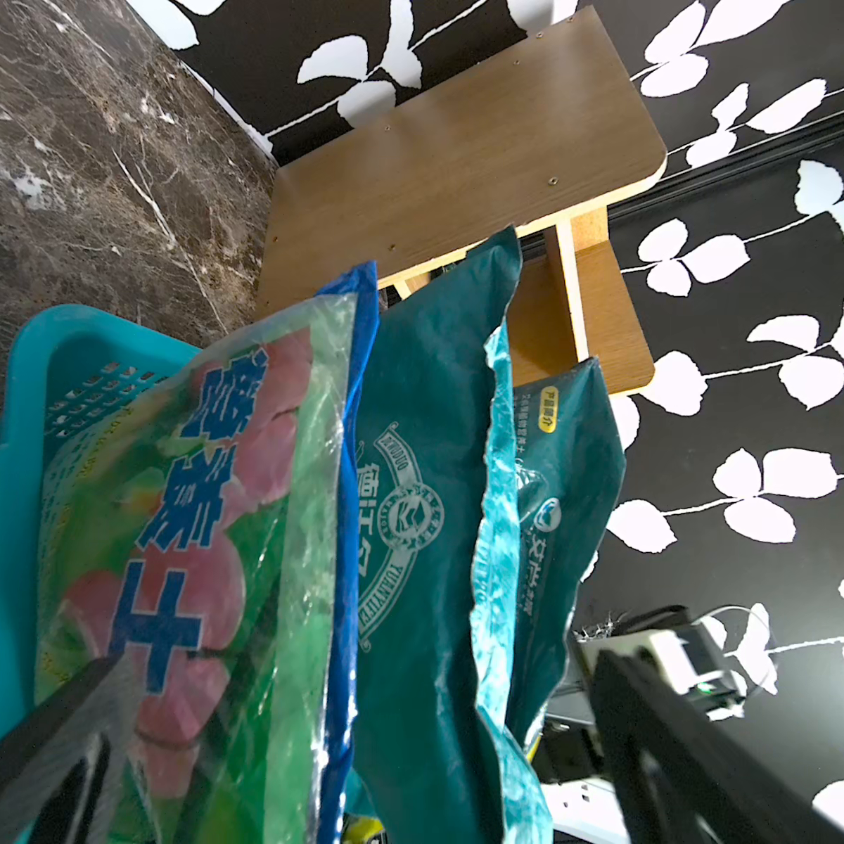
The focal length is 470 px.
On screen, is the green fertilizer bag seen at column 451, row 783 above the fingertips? No.
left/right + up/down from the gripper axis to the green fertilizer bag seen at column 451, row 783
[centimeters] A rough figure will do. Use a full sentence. In gripper coordinates, pointing the fingers straight at the green fertilizer bag seen at column 451, row 783 calls for a shift of 2 cm right and 5 cm down.
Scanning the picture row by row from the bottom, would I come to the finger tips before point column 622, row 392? Yes.
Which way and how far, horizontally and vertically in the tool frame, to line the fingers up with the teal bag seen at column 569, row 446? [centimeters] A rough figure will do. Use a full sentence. The sideways and vertical offset from the gripper's axis to the teal bag seen at column 569, row 446 is 11 cm right and 4 cm down.
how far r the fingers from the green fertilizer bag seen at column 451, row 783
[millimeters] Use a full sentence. Right now, the green fertilizer bag seen at column 451, row 783 is 58 mm from the gripper tips.
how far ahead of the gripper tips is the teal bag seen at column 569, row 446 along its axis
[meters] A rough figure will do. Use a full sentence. In the pointing direction, the distance still to close between the jaws and the teal bag seen at column 569, row 446 is 0.15 m.
